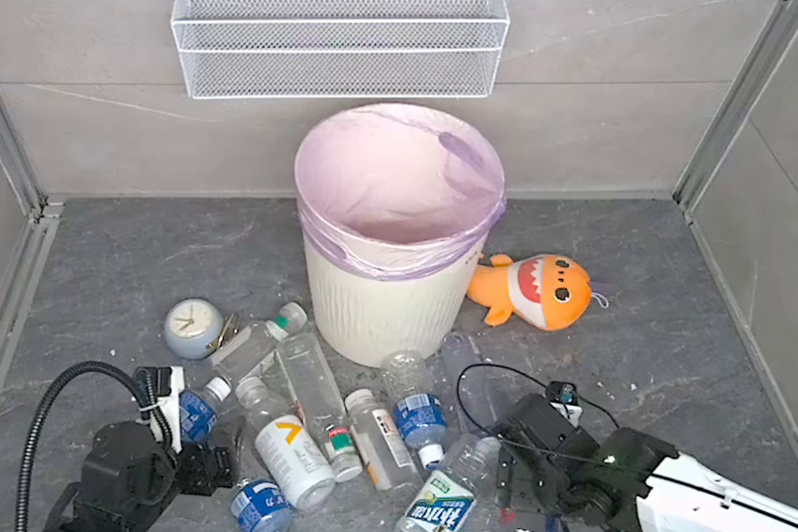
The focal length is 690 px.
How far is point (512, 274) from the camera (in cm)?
102.5
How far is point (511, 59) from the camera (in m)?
1.049
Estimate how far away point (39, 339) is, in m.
1.051
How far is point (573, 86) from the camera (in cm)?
108.4
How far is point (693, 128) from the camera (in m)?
1.154
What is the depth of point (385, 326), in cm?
90.9
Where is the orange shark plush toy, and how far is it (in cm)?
(547, 292), 99.5 cm
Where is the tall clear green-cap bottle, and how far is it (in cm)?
(303, 360), 101.4 cm
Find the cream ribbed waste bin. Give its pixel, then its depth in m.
(359, 315), 0.900 m
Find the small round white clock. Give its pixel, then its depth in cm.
(192, 323), 100.8 cm
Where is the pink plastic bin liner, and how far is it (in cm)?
(387, 192), 102.9 cm
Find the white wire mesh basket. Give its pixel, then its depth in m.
(227, 45), 0.952 m
